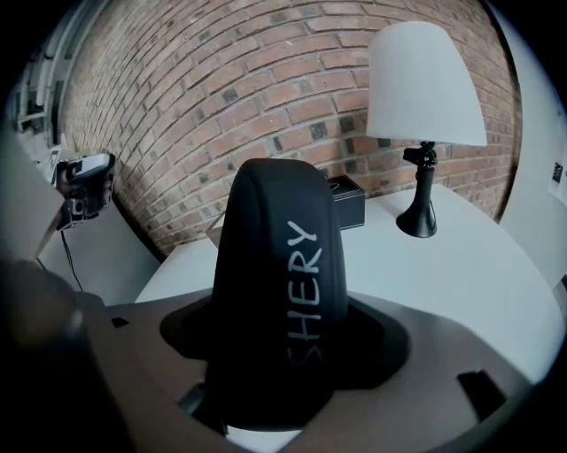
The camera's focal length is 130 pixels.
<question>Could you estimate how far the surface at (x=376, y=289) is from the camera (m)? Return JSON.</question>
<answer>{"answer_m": 0.184}</answer>
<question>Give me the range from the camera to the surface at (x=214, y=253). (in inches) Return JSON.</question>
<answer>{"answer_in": 17.4}</answer>
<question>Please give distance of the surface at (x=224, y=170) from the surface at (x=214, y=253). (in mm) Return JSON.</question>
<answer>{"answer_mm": 288}</answer>
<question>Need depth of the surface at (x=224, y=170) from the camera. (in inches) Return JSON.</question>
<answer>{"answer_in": 15.2}</answer>
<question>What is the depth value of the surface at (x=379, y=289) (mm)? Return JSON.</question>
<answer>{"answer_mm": 182}</answer>
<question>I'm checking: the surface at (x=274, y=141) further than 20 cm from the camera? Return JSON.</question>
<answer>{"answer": true}</answer>
